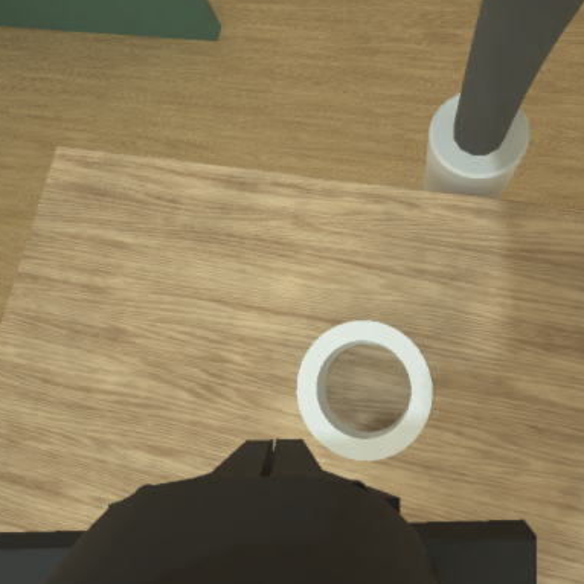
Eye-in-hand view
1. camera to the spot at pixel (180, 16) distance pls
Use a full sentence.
Measured from the camera, the spot at pixel (180, 16) is 128 cm away.
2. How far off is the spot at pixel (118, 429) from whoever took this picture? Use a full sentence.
From the lens, the spot at pixel (118, 429) is about 50 cm away.
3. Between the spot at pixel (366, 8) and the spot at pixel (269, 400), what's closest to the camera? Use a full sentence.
Weighing the spot at pixel (366, 8) against the spot at pixel (269, 400) for camera distance, the nearer is the spot at pixel (269, 400).
